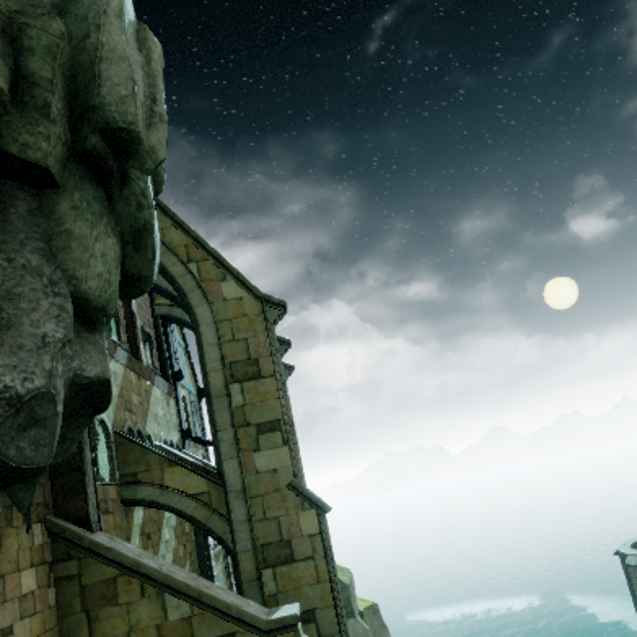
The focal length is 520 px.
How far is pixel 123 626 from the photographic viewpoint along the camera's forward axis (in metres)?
9.73

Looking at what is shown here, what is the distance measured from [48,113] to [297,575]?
12.1 m

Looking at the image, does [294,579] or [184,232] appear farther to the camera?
[184,232]

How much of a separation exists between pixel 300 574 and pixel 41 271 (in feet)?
33.3

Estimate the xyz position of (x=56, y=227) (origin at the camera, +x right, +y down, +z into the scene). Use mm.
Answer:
(-4400, -1457, 9301)

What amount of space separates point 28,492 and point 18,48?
7.51m

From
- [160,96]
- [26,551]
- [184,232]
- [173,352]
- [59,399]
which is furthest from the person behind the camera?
[173,352]

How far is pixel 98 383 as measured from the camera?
9270 mm

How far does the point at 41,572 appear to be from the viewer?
31.6ft

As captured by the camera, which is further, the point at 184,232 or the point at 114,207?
the point at 184,232

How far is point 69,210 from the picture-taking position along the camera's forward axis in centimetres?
942

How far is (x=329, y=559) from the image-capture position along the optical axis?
1405 centimetres

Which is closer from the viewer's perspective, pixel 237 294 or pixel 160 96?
pixel 160 96

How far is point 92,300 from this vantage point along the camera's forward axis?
30.6 feet

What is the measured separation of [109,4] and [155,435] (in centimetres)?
1389

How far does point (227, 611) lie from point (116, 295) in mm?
6414

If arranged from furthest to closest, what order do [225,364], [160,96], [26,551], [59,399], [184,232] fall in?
1. [184,232]
2. [225,364]
3. [160,96]
4. [26,551]
5. [59,399]

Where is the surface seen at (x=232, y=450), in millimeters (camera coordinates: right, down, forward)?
(-2468, 3888, 14841)

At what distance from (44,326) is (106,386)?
1.56 metres

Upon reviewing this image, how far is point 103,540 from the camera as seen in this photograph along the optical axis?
34.0ft

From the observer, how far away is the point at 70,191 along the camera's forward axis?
31.2 ft

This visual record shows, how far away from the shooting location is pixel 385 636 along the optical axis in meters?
22.1

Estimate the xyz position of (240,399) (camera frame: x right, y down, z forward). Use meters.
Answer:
(-2.29, 2.51, 15.40)
